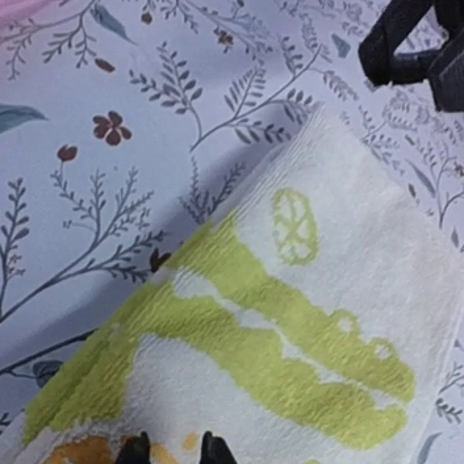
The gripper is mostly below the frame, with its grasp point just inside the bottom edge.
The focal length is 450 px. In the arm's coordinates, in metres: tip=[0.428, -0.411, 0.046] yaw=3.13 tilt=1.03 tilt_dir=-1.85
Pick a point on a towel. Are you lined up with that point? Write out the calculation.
Towel: at (293, 333)
Spot straight below the gripper: (125, 455)
Offset right in the picture ≈ 0.056 m
Offset up in the picture ≈ 0.042 m
Picture right, in the arm's axes = (cos(yaw), sin(yaw)) = (cos(3.13), sin(3.13)) = (-1.000, 0.012)
Picture up, in the arm's axes = (-sin(yaw), cos(yaw)) = (-0.012, -1.000)
Move = offset right × picture right + offset up × picture up = 0.056 × (-1.000, 0.012) + 0.042 × (-0.012, -1.000) = (-0.057, -0.041) m
New position = tip + move = (0.428, -0.411) + (-0.057, -0.041) = (0.371, -0.452) m
Distance to move = √((-0.057)² + (-0.041)²) = 0.070 m
Lined up (within 0.02 m)? 0.070 ≥ 0.02, so no
